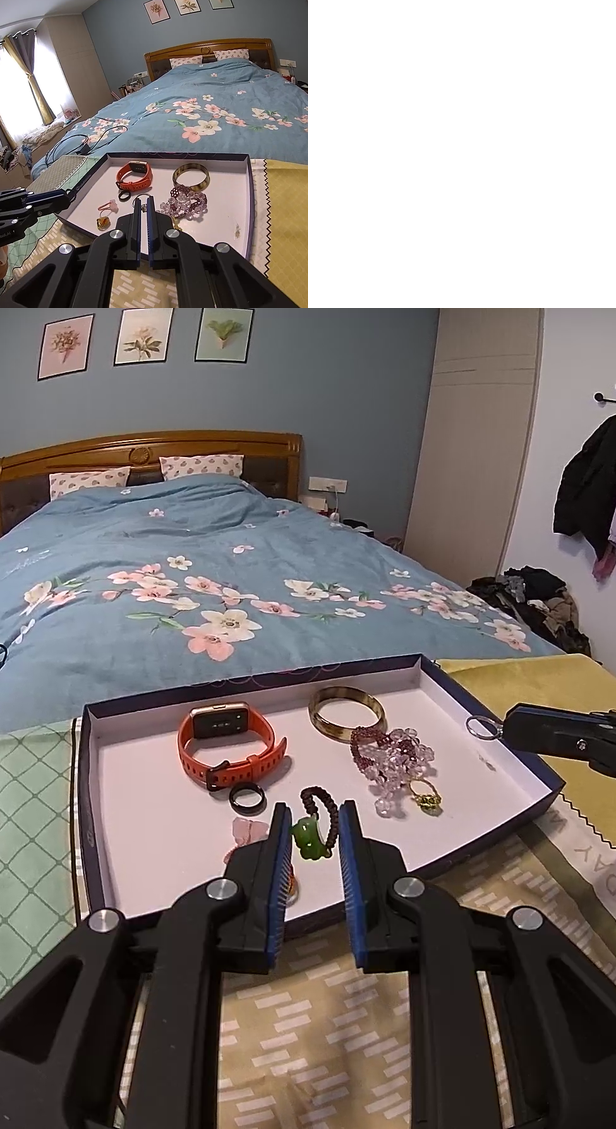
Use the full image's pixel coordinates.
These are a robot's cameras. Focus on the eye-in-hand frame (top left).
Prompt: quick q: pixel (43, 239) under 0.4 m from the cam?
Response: yep

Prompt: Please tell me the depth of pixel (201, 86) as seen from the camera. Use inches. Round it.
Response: about 39 in

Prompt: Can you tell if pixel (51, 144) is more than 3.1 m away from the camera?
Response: nope

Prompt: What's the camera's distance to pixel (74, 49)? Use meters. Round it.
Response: about 2.05 m

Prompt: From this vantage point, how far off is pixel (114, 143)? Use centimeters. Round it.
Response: about 63 cm

